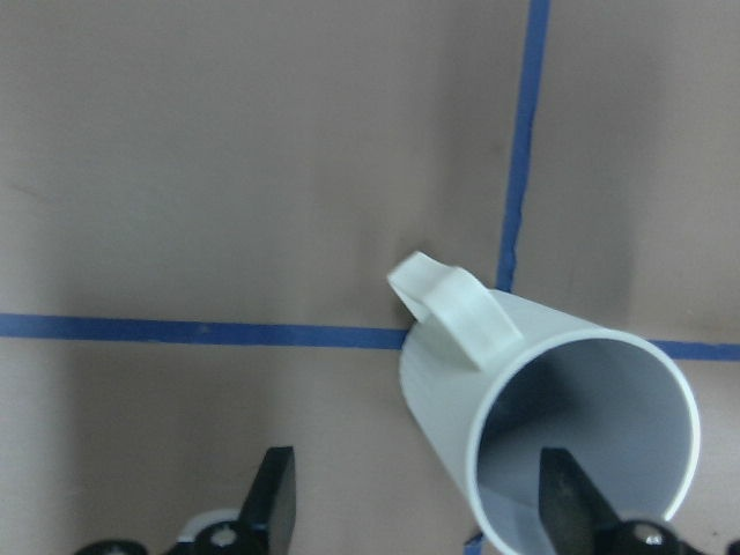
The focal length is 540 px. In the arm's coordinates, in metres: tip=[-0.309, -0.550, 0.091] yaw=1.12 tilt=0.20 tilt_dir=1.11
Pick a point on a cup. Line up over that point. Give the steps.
Cup: at (594, 390)
Spot straight below the gripper: (360, 379)
Offset right in the image ≈ 0.091 m
Offset up in the image ≈ 0.003 m
Image right, in the arm's axes = (cos(yaw), sin(yaw)) = (cos(1.12), sin(1.12)) = (0.436, 0.900)
Image up, in the arm's axes = (-sin(yaw), cos(yaw)) = (-0.900, 0.436)
Move = offset right × image right + offset up × image up = 0.091 × (0.436, 0.900) + 0.003 × (-0.900, 0.436) = (0.037, 0.083) m
Target = tip + move = (-0.309, -0.550) + (0.037, 0.083) = (-0.272, -0.467) m
Distance to move = √(0.037² + 0.083²) = 0.091 m
Already lined up (within 0.02 m)? 0.091 ≥ 0.02, so no
